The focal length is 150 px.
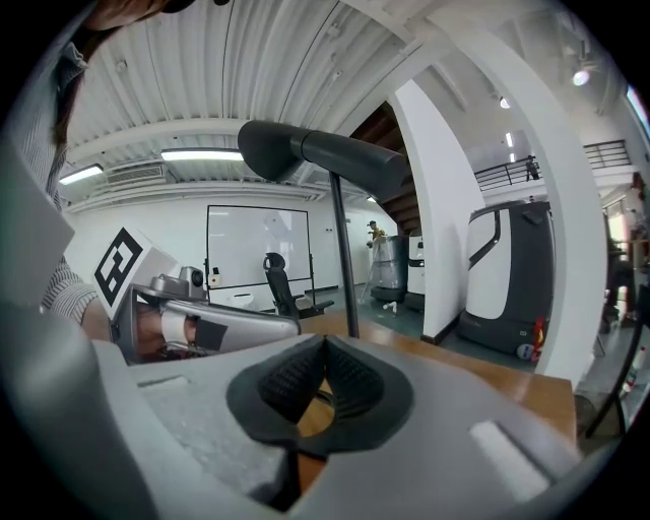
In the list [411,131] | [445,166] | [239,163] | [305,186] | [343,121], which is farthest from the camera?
[305,186]

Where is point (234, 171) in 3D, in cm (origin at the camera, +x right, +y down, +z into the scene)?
(-182.2, -175.1, 251.2)

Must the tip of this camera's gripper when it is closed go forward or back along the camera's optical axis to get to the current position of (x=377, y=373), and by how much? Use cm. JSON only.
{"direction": "back", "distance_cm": 3.4}

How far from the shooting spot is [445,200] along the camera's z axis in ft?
3.65

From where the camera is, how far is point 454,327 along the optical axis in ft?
3.83

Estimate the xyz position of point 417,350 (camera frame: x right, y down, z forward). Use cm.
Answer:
(30.8, 30.7, 42.6)

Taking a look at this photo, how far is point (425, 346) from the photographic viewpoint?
0.44 metres

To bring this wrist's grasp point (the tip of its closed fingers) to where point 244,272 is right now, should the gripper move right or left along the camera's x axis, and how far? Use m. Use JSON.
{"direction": "left", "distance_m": 0.895}

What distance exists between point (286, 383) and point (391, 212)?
10.922 ft

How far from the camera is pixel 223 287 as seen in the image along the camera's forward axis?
4.667ft

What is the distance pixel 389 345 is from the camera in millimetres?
489

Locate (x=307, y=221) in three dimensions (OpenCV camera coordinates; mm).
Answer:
(-261, -515, 2042)

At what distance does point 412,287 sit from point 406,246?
31.01 inches

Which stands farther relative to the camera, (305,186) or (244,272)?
(305,186)

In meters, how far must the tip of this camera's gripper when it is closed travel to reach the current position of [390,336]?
0.58

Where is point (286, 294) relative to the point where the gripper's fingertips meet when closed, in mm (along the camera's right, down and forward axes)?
(-344, 253, 1214)

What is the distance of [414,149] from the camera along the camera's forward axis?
3.210ft

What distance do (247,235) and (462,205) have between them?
2526 mm

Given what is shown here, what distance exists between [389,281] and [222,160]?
11.684ft

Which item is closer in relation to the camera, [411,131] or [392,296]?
[411,131]

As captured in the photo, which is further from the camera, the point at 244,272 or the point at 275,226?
the point at 275,226

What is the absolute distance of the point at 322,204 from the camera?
3.76 metres

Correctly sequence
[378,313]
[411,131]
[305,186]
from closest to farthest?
[411,131]
[378,313]
[305,186]

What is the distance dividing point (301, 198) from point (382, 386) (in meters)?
3.79

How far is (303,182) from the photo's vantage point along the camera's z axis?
9.257 feet

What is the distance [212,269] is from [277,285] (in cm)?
74.4

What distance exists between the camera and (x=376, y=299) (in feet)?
8.50
